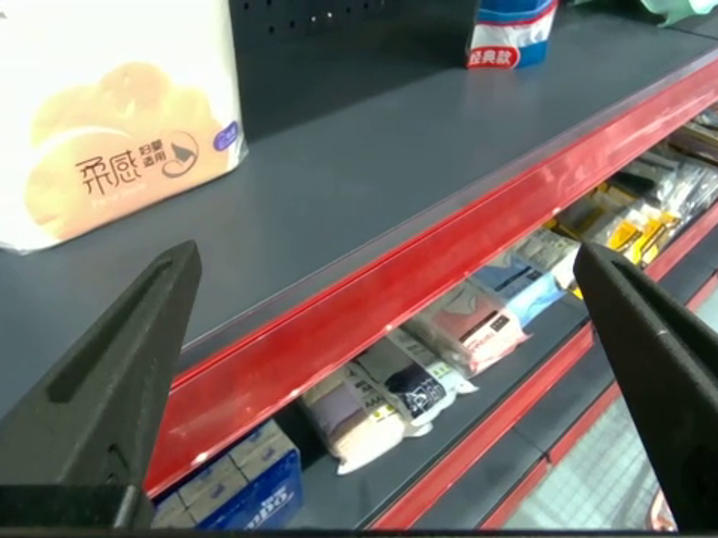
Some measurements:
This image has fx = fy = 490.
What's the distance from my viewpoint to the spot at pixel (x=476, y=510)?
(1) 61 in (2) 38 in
2
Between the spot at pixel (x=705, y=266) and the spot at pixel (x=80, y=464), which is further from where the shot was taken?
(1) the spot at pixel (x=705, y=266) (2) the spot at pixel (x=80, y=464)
1
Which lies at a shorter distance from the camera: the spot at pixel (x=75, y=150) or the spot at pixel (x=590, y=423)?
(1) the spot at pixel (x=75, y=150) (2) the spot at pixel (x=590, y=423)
1
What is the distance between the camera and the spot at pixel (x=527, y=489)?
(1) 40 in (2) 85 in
1
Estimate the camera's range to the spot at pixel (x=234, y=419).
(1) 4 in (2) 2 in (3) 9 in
3
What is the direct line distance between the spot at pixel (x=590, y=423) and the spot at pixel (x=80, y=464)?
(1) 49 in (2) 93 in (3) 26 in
1
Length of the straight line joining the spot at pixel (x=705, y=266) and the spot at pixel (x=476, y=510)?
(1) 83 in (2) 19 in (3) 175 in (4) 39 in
4
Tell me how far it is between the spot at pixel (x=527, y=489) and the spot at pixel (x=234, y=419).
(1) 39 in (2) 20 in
1
